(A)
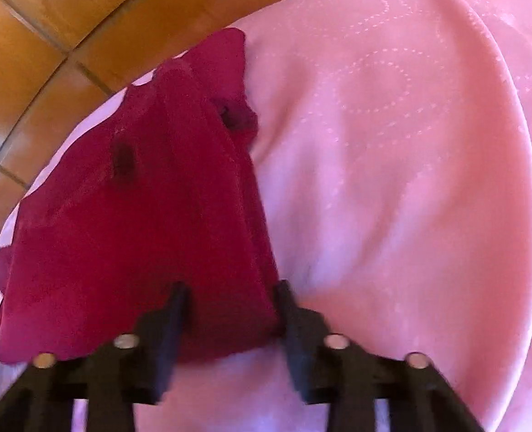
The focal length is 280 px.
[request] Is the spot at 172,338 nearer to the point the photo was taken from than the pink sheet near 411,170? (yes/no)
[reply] yes
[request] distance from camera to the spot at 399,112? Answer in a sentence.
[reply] In camera coordinates, the spot at 399,112 has a depth of 15.3 cm.
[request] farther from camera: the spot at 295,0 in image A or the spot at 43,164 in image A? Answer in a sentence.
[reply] Out of the spot at 295,0 in image A and the spot at 43,164 in image A, the one further from the camera is the spot at 43,164 in image A.
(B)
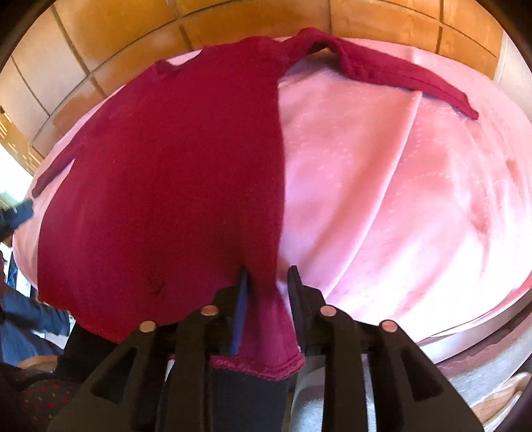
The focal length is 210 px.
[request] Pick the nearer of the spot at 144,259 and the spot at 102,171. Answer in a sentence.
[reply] The nearer to the camera, of the spot at 144,259 and the spot at 102,171, is the spot at 144,259.
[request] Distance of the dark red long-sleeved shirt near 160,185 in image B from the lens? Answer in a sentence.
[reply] The distance from the camera to the dark red long-sleeved shirt near 160,185 in image B comes out to 16.7 cm.
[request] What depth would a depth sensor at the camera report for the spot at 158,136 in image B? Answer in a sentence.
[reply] Measured from the camera, the spot at 158,136 in image B is 19.3 cm away.
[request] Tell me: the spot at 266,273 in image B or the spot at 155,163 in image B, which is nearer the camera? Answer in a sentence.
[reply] Comparing how far the spot at 266,273 in image B and the spot at 155,163 in image B are from the camera, the nearer is the spot at 266,273 in image B.
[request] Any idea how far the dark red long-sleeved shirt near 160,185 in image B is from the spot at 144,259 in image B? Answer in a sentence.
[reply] The vector from the dark red long-sleeved shirt near 160,185 in image B to the spot at 144,259 in image B has a length of 6.7 cm.
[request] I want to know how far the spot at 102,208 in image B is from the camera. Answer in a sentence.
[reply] The depth of the spot at 102,208 in image B is 16.9 cm.
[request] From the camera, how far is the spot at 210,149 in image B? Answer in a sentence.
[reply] The depth of the spot at 210,149 in image B is 16.7 cm.
